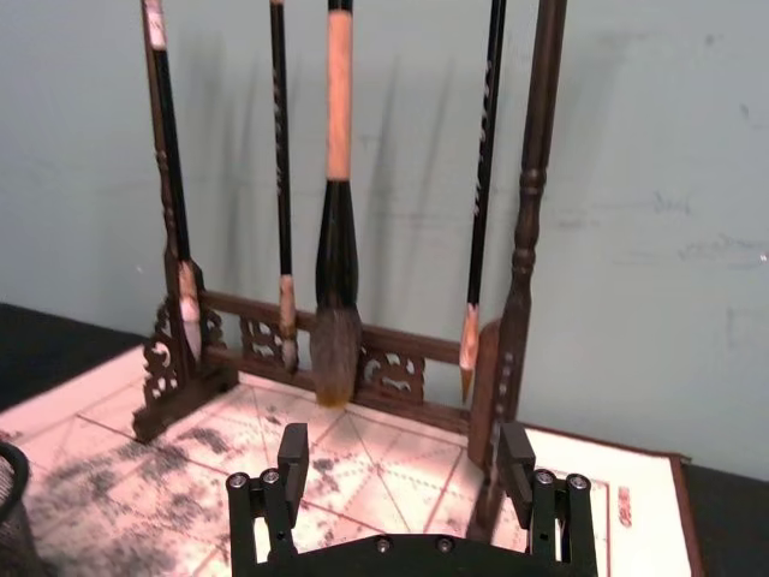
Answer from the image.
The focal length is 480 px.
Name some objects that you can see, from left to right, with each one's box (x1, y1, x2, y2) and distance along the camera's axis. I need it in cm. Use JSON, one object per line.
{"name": "dark wooden brush rack", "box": [133, 0, 566, 542], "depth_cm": 30.3}
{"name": "calligraphy brush", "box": [142, 0, 202, 362], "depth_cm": 29.2}
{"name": "calligraphy brush", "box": [270, 0, 298, 373], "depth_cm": 30.8}
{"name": "calligraphy brush", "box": [310, 0, 362, 406], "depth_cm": 27.4}
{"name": "calligraphy brush", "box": [459, 0, 506, 403], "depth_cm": 25.8}

